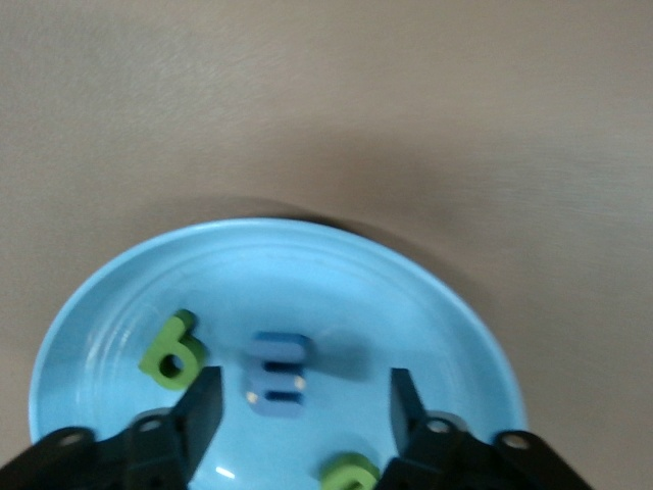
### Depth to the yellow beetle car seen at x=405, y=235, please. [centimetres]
yellow beetle car not visible

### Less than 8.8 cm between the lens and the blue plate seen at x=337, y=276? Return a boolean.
false

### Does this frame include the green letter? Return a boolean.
true

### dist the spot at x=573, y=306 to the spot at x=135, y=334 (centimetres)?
19 cm

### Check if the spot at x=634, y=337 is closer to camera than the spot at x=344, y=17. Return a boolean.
false

